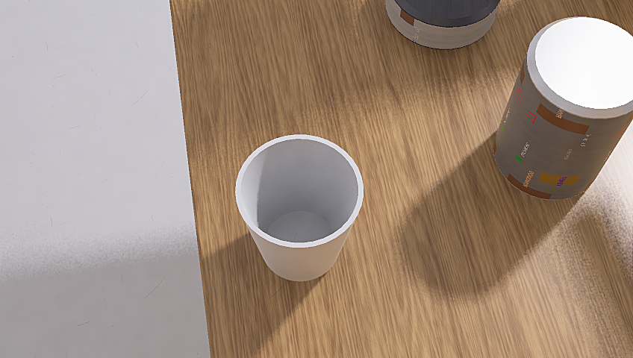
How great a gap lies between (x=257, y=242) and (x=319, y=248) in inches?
1.65

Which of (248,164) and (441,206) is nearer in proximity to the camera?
(248,164)

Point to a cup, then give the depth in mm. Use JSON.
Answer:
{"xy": [299, 203], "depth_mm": 556}

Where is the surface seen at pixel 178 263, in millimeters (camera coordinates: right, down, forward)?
(-212, 130, 1292)

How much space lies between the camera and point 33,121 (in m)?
1.413

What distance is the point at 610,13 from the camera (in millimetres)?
653

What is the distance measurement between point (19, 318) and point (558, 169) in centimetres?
95.2

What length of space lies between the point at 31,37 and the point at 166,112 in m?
0.298

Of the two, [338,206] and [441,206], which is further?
[441,206]

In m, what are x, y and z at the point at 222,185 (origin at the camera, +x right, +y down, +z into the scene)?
(-0.065, 0.004, 0.576)

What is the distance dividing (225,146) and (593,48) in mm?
251

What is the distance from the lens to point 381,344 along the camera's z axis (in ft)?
1.719

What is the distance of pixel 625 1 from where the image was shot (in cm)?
65.9

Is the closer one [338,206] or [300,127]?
[338,206]

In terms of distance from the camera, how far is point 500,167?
0.577 m

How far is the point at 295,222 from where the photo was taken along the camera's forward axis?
22.01 inches

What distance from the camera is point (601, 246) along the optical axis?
0.558 metres

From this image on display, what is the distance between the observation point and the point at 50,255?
1.296 meters
